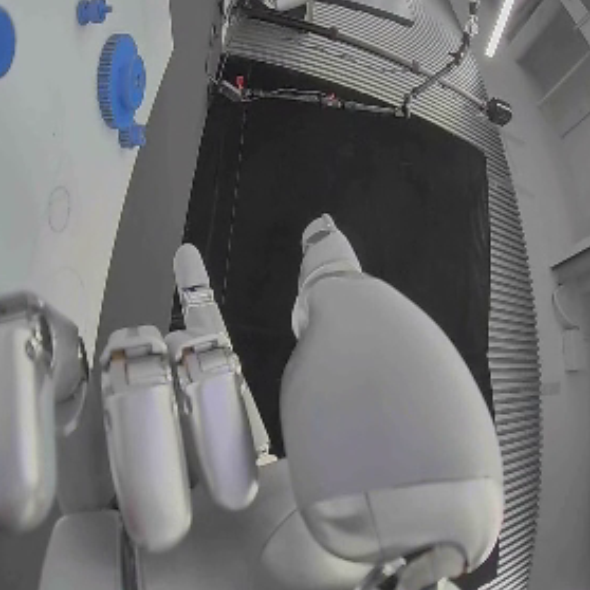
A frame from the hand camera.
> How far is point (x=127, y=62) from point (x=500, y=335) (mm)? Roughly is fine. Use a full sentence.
The 3D distance between point (x=127, y=62) and point (x=500, y=335) comes to 1654 millimeters.
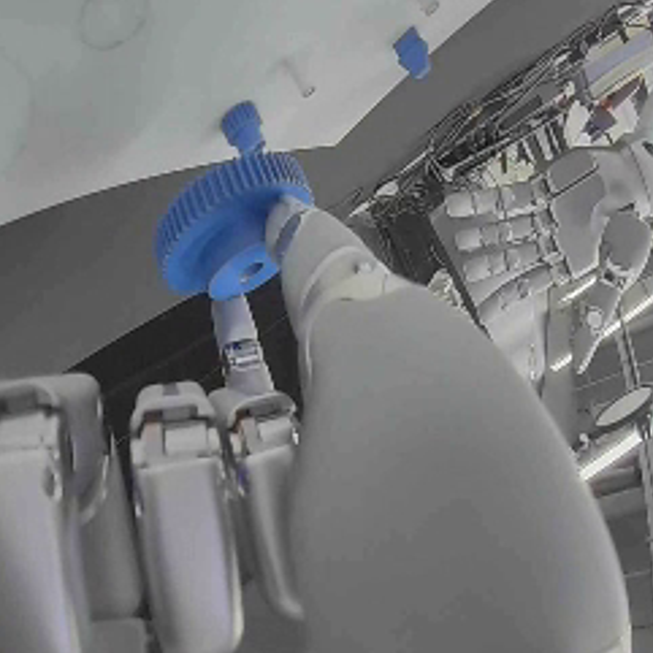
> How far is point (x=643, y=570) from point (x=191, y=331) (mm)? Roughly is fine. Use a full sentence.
The 3D distance between point (x=643, y=570) and point (x=191, y=331) comes to 3419 millimeters.
